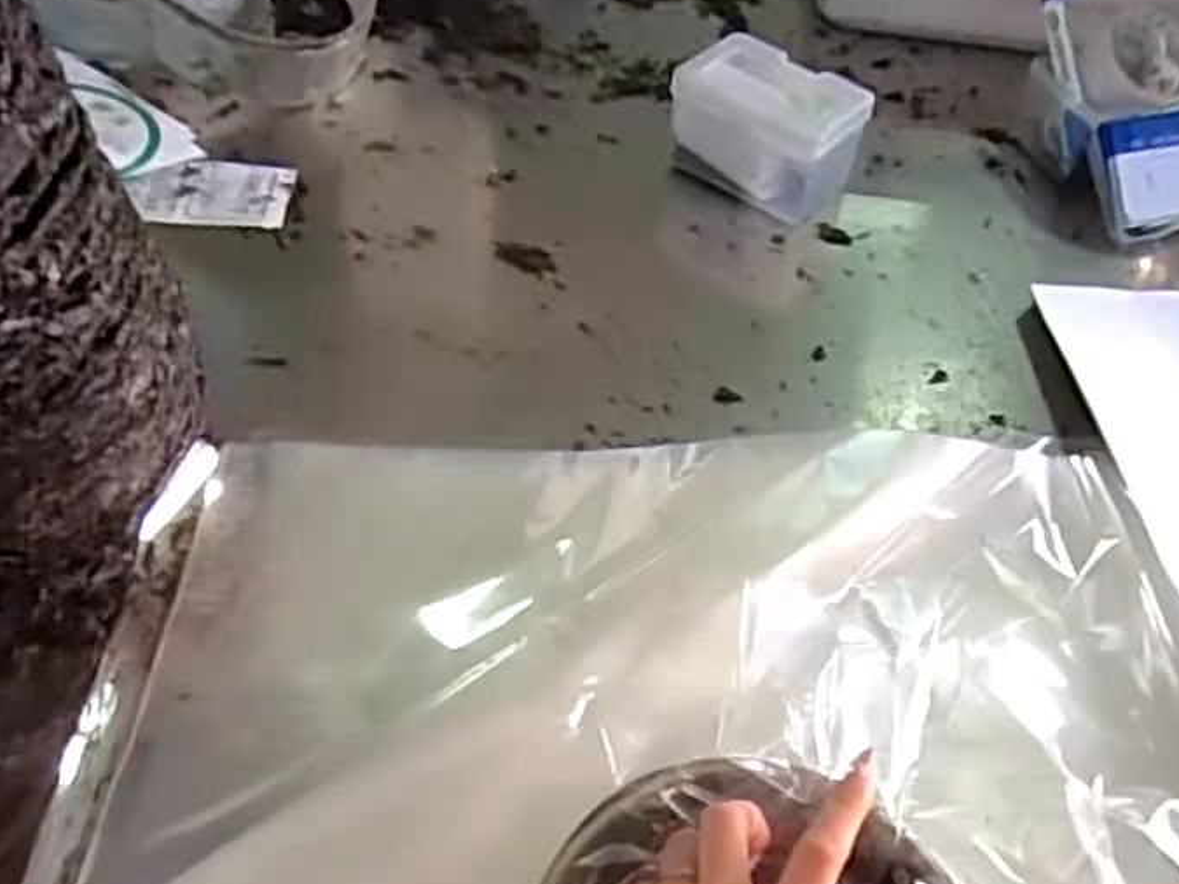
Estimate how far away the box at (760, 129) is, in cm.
81.3
